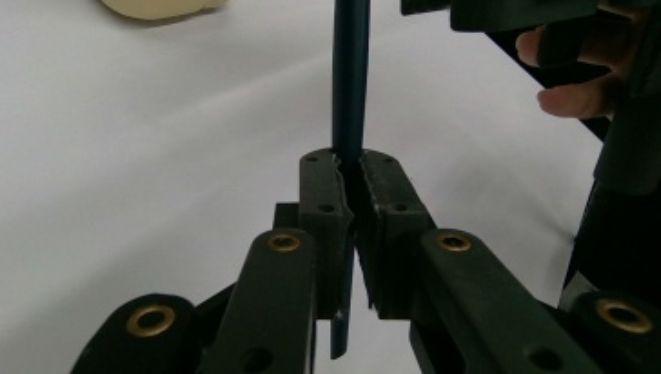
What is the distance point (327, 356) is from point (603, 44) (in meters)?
0.19

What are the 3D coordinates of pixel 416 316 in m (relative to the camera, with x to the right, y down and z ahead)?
(0.018, 0.027, 0.082)

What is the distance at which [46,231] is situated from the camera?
0.439 feet

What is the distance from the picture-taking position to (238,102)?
0.684 feet

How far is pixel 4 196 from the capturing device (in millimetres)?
132

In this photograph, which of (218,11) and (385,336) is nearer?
(385,336)

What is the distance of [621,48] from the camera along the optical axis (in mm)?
182

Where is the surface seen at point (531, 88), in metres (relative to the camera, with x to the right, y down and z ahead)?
(0.214, -0.106, 0.422)

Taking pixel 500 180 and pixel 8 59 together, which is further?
pixel 500 180

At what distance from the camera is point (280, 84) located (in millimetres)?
233

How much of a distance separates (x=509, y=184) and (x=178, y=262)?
247mm

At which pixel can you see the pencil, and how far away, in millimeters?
[349, 77], 84 millimeters

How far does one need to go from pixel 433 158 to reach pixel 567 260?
4.94 inches

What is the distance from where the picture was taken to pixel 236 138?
0.20 meters

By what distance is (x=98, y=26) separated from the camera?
0.19m

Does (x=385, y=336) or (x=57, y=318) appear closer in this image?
(x=57, y=318)

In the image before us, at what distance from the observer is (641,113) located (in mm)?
171

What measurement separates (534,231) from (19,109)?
30.6 cm
